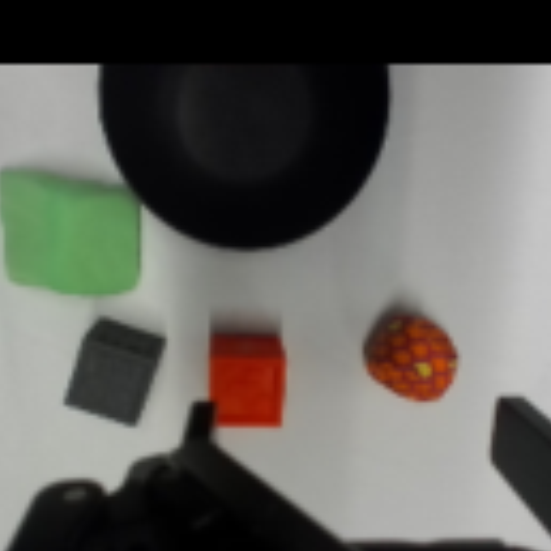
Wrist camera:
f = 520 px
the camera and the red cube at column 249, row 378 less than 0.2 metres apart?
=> No
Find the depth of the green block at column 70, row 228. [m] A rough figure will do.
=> 0.35
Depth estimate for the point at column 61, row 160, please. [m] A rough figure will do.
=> 0.38
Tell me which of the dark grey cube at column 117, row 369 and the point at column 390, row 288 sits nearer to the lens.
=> dark grey cube at column 117, row 369
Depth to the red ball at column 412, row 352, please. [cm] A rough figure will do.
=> 37
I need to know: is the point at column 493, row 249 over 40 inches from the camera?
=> No
